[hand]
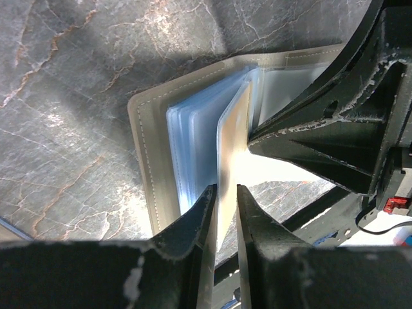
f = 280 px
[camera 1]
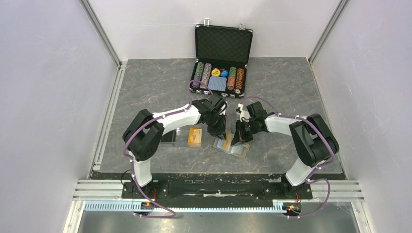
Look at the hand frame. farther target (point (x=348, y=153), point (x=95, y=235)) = point (x=95, y=235)
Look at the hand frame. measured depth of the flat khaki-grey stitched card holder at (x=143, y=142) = 0.161 m
